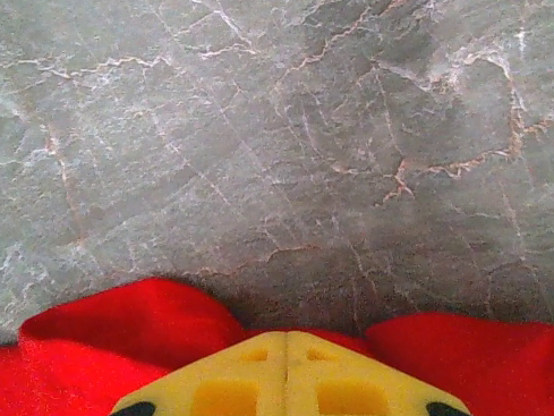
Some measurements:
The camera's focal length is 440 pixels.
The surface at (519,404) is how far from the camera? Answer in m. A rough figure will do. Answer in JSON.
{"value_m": 0.10}

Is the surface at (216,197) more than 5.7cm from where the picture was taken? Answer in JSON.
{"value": true}

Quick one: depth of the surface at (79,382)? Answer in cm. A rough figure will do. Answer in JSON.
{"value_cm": 14}

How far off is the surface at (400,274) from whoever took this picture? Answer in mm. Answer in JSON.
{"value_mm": 136}

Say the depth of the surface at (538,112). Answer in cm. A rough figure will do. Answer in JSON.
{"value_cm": 11}

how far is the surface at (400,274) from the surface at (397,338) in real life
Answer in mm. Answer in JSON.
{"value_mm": 20}

